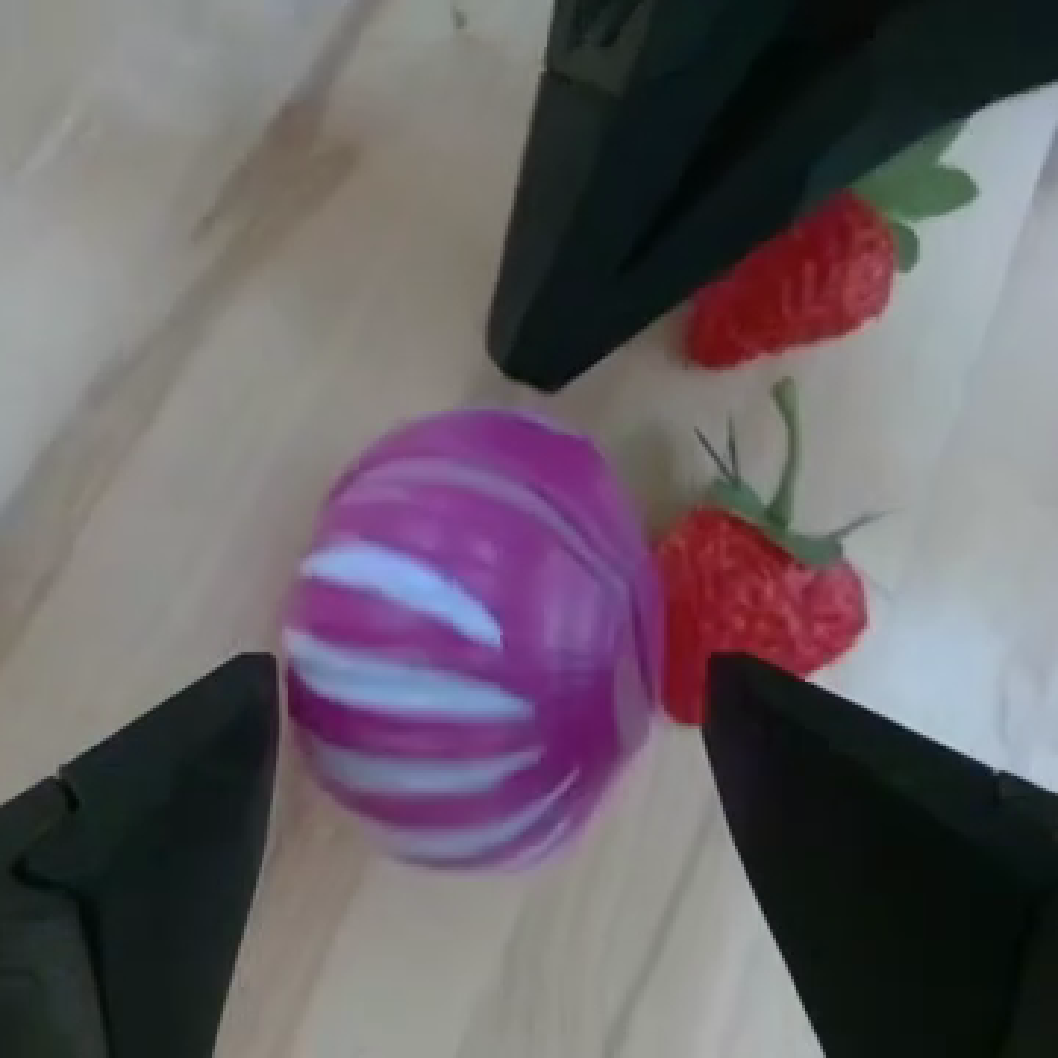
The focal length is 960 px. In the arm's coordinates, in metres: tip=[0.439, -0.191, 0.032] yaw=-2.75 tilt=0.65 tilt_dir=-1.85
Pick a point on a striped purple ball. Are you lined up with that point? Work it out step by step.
Striped purple ball: pixel (474, 636)
Spot straight below the gripper: (501, 703)
Offset right in the picture ≈ -0.009 m
Offset up in the picture ≈ 0.007 m
Picture right, in the arm's axes = (cos(yaw), sin(yaw)) = (cos(-2.75), sin(-2.75)) = (-0.924, -0.382)
Picture up, in the arm's axes = (-sin(yaw), cos(yaw)) = (0.382, -0.924)
Move = offset right × picture right + offset up × picture up = -0.009 × (-0.924, -0.382) + 0.007 × (0.382, -0.924) = (0.011, -0.003) m
Target = tip + move = (0.439, -0.191) + (0.011, -0.003) = (0.450, -0.194) m
Distance to move = √(0.011² + (-0.003)²) = 0.011 m
Lined up (within 0.02 m)? 0.011 < 0.02, so yes
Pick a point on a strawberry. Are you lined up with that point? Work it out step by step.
Strawberry: pixel (806, 289)
Spot straight below the gripper: (501, 703)
Offset right in the picture ≈ 0.061 m
Offset up in the picture ≈ 0.064 m
Picture right, in the arm's axes = (cos(yaw), sin(yaw)) = (cos(-2.75), sin(-2.75)) = (-0.924, -0.382)
Picture up, in the arm's axes = (-sin(yaw), cos(yaw)) = (0.382, -0.924)
Move = offset right × picture right + offset up × picture up = 0.061 × (-0.924, -0.382) + 0.064 × (0.382, -0.924) = (-0.032, -0.082) m
Target = tip + move = (0.439, -0.191) + (-0.032, -0.082) = (0.407, -0.273) m
Distance to move = √((-0.032)² + (-0.082)²) = 0.088 m
Lined up (within 0.02 m)? 0.088 ≥ 0.02, so no
